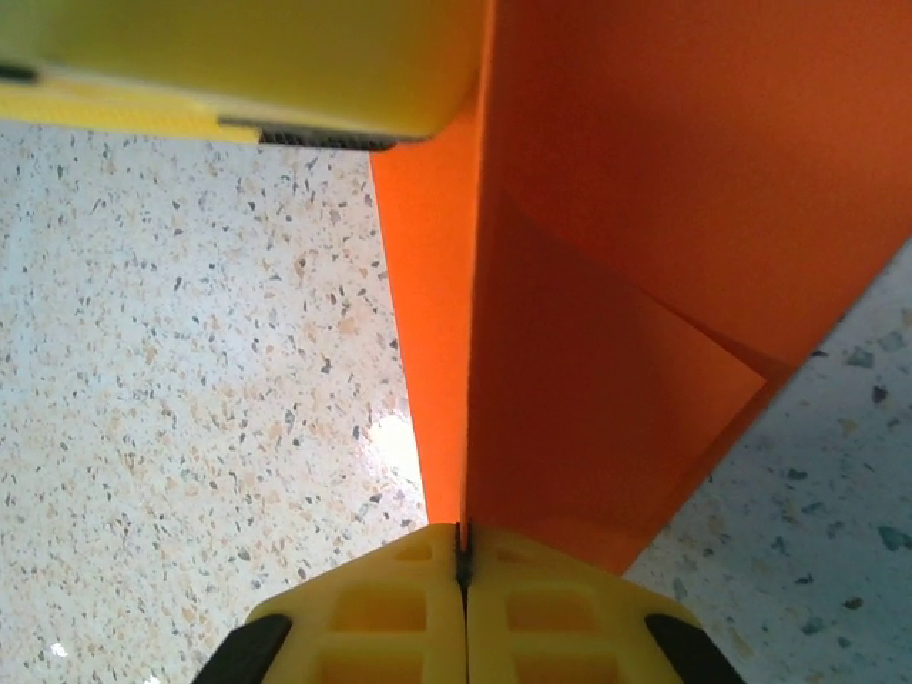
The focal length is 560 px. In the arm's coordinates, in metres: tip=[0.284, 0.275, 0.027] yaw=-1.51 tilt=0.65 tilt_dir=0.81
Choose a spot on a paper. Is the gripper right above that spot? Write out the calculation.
Paper: at (641, 214)
Going straight down, the gripper lands at: (506, 526)
Offset right in the image ≈ 0.026 m
Offset up in the image ≈ 0.056 m
Image right, in the arm's axes = (cos(yaw), sin(yaw)) = (cos(-1.51), sin(-1.51)) = (0.061, -0.998)
Image up, in the arm's axes = (-sin(yaw), cos(yaw)) = (0.998, 0.061)
Move = offset right × image right + offset up × image up = 0.026 × (0.061, -0.998) + 0.056 × (0.998, 0.061) = (0.057, -0.023) m
Target = tip + move = (0.284, 0.275) + (0.057, -0.023) = (0.341, 0.252) m
Distance to move = √(0.057² + (-0.023)²) = 0.061 m
Lined up (within 0.02 m)? 0.061 ≥ 0.02, so no
